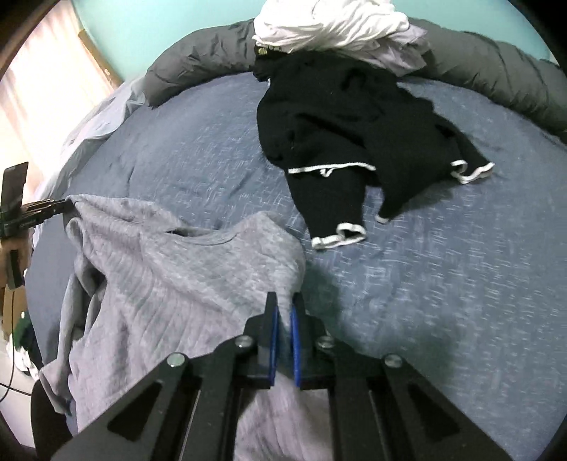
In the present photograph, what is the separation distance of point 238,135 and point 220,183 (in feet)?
0.41

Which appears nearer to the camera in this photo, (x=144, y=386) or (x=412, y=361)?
(x=144, y=386)

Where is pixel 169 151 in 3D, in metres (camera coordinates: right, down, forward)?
(-0.254, -0.178, 0.415)

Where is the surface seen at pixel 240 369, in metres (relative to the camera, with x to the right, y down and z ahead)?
(-0.016, 0.050, 0.066)

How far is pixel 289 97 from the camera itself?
361 mm

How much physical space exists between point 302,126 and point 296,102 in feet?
0.39

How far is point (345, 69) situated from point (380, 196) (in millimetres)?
270

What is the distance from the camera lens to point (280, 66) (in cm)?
38.4

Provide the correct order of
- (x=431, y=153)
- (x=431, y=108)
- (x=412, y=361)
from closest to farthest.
(x=412, y=361), (x=431, y=153), (x=431, y=108)

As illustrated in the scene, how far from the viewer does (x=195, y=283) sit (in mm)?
170

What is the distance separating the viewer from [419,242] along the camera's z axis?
0.621 feet

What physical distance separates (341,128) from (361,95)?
129 mm

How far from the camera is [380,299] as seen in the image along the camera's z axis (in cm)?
17.3

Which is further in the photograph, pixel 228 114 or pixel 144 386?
pixel 228 114

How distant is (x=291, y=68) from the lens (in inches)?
14.52

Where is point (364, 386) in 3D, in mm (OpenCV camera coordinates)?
(25, 48, 52)

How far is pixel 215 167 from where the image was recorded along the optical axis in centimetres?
33.0

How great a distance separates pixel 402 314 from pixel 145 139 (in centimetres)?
73.6

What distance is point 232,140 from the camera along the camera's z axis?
364mm

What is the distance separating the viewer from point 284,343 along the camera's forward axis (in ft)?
0.34

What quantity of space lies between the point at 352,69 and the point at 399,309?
1.303 ft

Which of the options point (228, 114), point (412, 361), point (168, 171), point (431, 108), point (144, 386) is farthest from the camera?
point (228, 114)

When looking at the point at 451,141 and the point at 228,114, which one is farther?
the point at 228,114
